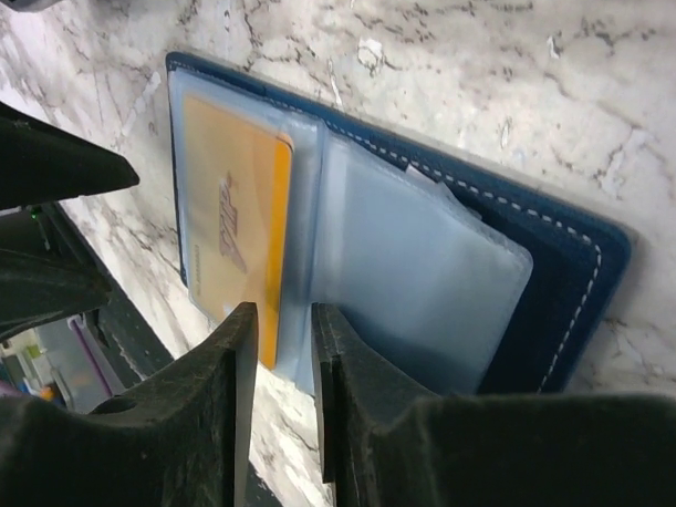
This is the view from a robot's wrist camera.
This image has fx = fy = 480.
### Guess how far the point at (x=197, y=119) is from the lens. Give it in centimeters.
15.4

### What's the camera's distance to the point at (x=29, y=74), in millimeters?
341

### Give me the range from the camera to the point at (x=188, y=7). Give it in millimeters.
161

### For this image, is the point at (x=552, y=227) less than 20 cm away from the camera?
yes

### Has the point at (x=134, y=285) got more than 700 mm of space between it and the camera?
no

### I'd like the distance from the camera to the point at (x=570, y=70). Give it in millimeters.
83

